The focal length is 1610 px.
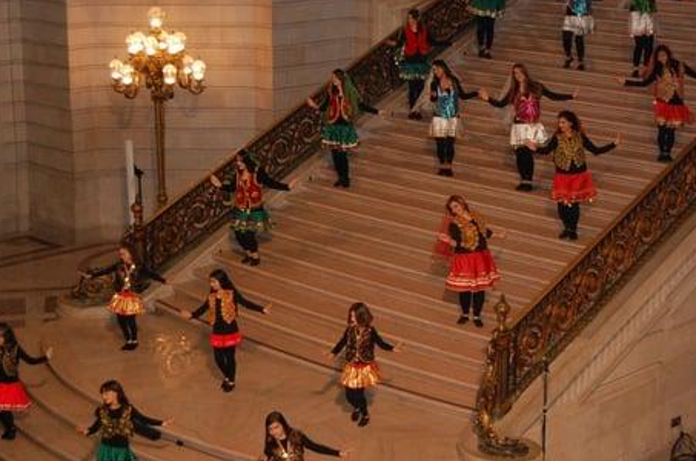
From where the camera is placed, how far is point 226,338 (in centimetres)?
1479

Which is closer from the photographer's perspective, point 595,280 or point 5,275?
point 595,280

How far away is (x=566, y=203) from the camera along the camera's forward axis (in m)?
15.9

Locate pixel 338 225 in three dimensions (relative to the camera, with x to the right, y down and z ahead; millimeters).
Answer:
(-101, -59, 17674)

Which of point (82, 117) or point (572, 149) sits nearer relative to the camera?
point (572, 149)

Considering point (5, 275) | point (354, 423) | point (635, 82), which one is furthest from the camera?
point (5, 275)

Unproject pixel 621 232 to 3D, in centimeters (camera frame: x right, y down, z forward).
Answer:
(251, 2, 1471)

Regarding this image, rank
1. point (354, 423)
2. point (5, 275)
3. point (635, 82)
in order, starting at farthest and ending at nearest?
1. point (5, 275)
2. point (635, 82)
3. point (354, 423)

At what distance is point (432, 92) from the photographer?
57.0ft

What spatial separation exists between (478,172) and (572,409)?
4.01 meters

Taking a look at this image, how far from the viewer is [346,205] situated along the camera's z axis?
18015mm

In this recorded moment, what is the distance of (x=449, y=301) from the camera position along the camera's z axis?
51.9 ft

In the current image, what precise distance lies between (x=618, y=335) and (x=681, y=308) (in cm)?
90

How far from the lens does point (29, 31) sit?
21990mm

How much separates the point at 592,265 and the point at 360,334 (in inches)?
88.8

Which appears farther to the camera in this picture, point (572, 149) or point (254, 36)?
point (254, 36)

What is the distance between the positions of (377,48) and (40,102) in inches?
217

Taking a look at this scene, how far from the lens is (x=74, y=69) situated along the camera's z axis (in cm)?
2143

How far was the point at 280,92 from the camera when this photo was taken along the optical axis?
71.2ft

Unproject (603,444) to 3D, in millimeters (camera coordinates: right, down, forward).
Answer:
(2359, 1982, 14863)

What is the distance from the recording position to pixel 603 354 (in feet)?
47.8

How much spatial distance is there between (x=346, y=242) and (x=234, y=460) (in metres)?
4.08

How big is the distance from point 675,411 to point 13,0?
36.5 ft
